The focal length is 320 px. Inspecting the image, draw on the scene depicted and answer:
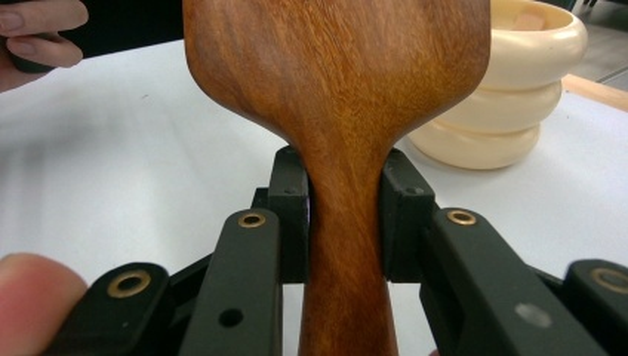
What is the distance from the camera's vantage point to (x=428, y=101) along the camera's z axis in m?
0.09

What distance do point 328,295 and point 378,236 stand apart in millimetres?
21

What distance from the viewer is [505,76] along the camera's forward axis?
19.1 centimetres

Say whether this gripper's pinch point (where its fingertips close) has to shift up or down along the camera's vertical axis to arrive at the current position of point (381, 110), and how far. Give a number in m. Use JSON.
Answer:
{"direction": "up", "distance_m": 0.027}

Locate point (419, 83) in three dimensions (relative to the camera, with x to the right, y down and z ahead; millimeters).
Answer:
(29, -26, 88)

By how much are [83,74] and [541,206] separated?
490mm

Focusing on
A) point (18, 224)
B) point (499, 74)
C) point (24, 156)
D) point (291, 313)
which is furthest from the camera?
point (24, 156)

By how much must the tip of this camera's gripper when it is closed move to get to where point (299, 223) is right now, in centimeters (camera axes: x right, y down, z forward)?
(-1.2, 0.3, -3.2)

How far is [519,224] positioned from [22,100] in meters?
0.48

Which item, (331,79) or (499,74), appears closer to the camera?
(331,79)

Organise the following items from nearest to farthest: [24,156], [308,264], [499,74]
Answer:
[308,264], [499,74], [24,156]

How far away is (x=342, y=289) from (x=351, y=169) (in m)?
0.03

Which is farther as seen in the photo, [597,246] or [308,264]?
[597,246]

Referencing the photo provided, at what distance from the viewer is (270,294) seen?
54 millimetres

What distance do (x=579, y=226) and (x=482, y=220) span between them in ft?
0.60

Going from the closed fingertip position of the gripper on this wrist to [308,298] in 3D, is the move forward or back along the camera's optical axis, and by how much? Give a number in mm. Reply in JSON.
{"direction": "back", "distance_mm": 22}

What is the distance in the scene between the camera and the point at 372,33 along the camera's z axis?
8.4 cm

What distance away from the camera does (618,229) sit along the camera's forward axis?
0.660 ft

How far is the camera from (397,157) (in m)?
0.10

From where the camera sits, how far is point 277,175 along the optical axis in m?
0.09

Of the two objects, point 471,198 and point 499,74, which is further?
point 471,198

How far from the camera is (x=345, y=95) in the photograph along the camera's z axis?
3.42 inches

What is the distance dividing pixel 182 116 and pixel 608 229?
0.34m

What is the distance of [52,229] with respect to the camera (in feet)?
0.69

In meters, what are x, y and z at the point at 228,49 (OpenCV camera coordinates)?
(-0.023, -0.036, 0.088)

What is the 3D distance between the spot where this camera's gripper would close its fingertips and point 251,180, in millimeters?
142

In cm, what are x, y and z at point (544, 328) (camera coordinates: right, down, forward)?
(3.4, 2.2, 4.6)
